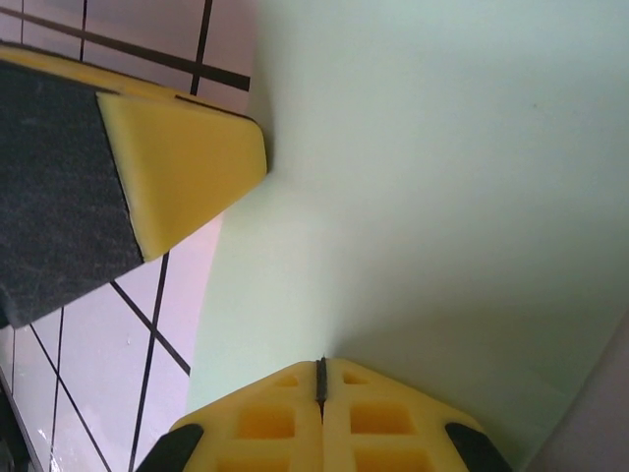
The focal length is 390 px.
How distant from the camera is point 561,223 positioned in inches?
2.47

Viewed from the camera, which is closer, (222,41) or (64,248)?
(64,248)

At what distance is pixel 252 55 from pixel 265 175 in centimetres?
3.4

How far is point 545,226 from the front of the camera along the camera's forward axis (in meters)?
0.064

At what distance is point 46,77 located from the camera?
6.8 centimetres

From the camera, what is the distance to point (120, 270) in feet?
0.274

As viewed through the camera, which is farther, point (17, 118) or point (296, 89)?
point (296, 89)

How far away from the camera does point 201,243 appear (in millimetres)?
129

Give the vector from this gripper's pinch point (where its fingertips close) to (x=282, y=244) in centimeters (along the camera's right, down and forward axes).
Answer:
(-1.1, -3.3, 1.2)

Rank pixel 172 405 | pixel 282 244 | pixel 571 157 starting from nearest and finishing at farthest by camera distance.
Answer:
pixel 571 157 < pixel 282 244 < pixel 172 405

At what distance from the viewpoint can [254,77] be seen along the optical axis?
107mm

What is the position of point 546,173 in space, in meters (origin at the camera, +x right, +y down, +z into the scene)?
(0.039, -0.011, 0.064)

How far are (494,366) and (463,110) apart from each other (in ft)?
0.156

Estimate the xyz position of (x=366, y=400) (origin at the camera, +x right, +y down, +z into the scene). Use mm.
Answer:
(10, 29, 71)

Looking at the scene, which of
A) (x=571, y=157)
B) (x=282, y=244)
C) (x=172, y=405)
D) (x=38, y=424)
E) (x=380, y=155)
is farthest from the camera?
(x=38, y=424)

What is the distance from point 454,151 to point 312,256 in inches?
1.67

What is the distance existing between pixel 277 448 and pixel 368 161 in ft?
0.192

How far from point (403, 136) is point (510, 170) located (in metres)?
0.022

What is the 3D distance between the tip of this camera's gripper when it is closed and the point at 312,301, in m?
0.020

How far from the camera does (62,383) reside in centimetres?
24.2

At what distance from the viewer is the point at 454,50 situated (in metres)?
0.072

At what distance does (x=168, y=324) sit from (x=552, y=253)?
0.428ft

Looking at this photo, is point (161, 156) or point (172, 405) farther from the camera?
point (172, 405)

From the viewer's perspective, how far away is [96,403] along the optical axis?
204 millimetres

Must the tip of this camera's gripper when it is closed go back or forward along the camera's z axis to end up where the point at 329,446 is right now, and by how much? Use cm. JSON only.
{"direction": "back", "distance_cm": 3.5}

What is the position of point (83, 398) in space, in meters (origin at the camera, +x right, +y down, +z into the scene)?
(-0.131, 0.090, 0.217)

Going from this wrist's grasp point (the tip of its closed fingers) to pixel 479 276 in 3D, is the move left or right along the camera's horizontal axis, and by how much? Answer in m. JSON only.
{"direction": "right", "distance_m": 0.029}
